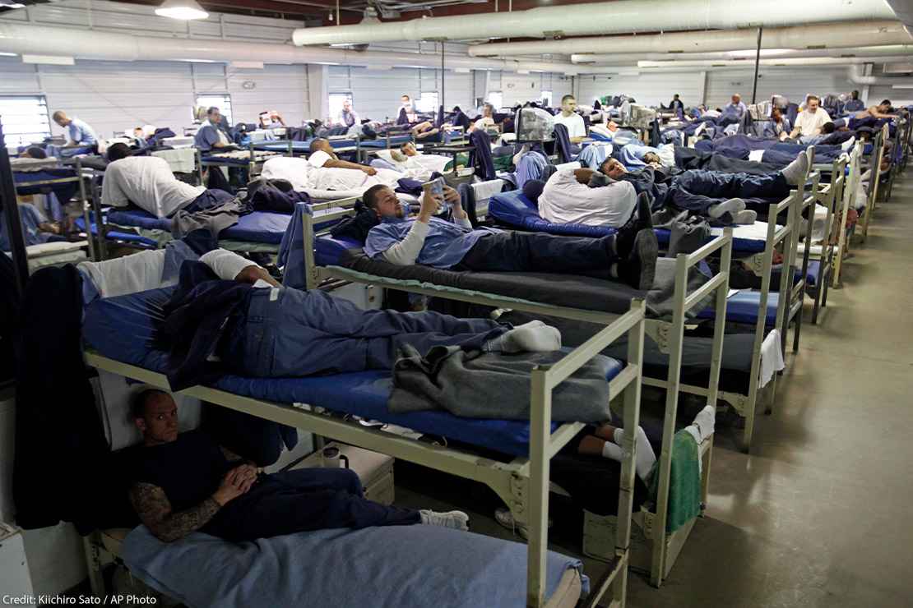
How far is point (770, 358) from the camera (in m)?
4.36
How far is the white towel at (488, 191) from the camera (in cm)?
628.5
